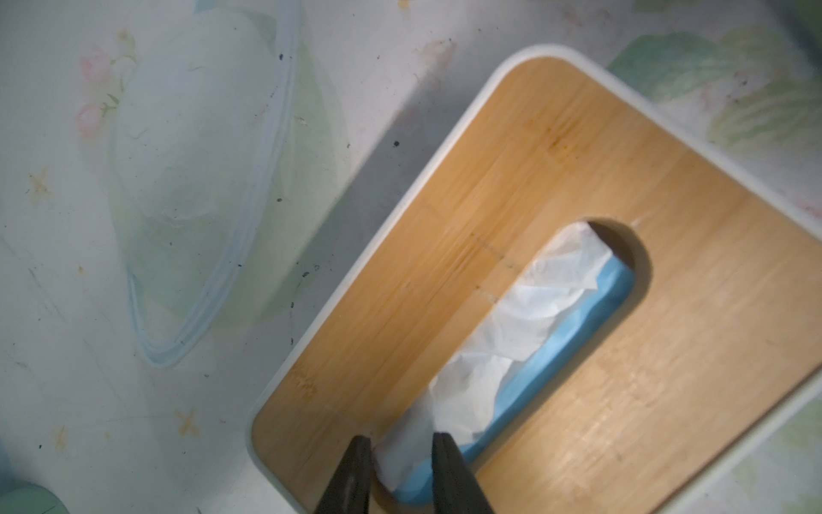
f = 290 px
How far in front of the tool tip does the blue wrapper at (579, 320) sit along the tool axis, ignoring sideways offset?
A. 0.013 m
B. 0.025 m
A
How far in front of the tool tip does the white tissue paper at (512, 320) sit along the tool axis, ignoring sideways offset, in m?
0.014 m.
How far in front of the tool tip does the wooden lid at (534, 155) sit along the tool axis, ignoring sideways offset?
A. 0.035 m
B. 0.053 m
A
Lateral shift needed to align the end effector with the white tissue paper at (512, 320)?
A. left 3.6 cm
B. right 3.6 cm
B
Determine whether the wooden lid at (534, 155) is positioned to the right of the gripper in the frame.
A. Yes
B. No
A
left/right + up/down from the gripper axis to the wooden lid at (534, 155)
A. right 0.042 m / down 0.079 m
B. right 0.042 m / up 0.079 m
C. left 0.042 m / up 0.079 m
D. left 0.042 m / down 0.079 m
B
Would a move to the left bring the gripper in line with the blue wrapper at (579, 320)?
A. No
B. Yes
A
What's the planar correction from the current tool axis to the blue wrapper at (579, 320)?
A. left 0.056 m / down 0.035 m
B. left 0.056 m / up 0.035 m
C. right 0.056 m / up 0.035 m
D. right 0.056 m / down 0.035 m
C
